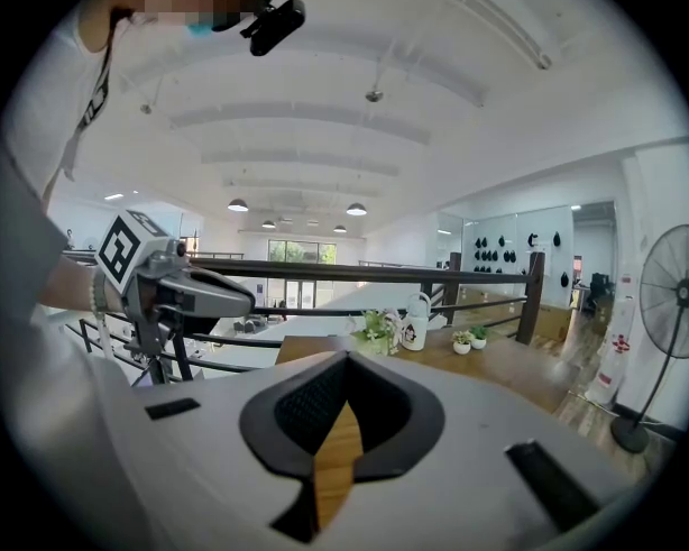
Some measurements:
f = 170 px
Determine whether pixel x=484, y=235 is positioned at a distance of less than 20 ft from the camera. (yes/no)
Yes
When you look at this picture and think about how far things are from the camera, which would you say is nearer, pixel x=327, y=112 or pixel x=286, y=341?
Pixel x=286, y=341
Let me know whether pixel x=441, y=225 is farther from the camera than 5 ft. (yes/no)
Yes
Estimate the camera's range to pixel x=453, y=158.
7 ft
Checking: how far is pixel x=274, y=171 from my camera right now?
13 ft
I want to know how far pixel x=327, y=112 is from pixel x=484, y=235.
15 ft
Pixel x=305, y=147 — depth?
11 ft
